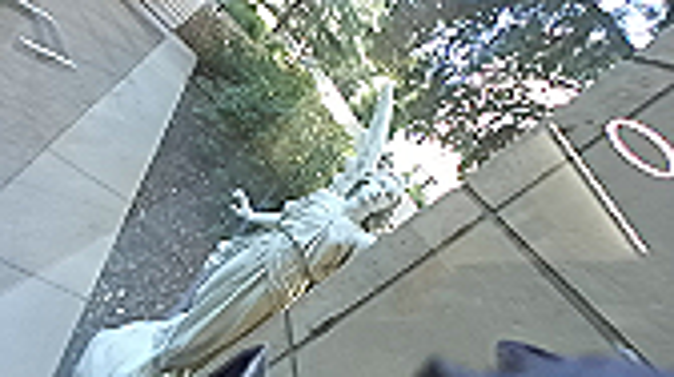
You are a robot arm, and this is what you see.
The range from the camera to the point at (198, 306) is 1051 mm.
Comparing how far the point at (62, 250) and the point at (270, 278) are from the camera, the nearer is the point at (270, 278).
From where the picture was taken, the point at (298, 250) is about 1029 mm away.
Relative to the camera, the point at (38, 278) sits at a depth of 1361 mm.
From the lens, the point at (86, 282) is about 1559 mm away.
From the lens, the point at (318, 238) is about 1060 mm away.
